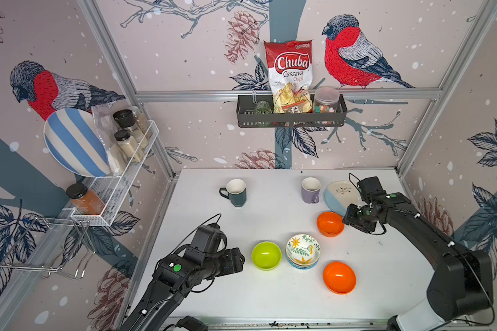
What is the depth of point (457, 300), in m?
0.45
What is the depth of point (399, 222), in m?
0.59
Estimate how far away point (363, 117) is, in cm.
107.6
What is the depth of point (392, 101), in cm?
101.9
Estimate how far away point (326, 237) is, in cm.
97.7
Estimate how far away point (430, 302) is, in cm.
49.8
